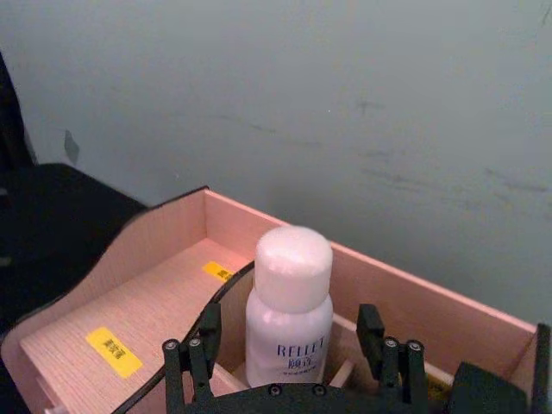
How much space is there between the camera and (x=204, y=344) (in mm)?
139

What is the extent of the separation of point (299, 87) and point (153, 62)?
0.227m

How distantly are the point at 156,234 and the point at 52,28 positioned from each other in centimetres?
49.6

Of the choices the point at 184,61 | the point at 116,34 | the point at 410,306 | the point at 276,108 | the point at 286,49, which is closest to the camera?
the point at 410,306

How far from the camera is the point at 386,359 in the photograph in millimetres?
129

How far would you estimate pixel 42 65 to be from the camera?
633 mm

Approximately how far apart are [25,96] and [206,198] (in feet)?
2.198

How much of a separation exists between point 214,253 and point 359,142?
0.562ft

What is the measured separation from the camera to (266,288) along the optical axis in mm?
152

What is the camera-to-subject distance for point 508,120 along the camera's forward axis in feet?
0.776

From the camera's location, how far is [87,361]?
0.714 ft

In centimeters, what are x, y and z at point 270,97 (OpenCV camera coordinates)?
(-0.3, -11.4, 35.0)

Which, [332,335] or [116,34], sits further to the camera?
[116,34]

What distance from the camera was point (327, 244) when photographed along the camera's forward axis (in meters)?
0.155

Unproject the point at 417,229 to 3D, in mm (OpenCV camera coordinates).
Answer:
(130, 21, 307)

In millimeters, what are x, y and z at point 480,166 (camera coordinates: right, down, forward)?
(158, -32, 258)

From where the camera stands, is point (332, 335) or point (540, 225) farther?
point (540, 225)

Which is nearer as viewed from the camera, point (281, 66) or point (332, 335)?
point (332, 335)

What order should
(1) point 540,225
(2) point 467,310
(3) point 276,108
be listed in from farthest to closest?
(3) point 276,108 → (1) point 540,225 → (2) point 467,310

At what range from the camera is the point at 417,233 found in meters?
0.308

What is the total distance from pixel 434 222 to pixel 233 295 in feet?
0.613

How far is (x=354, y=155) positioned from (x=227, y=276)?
0.527 ft

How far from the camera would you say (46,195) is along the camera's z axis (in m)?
0.599
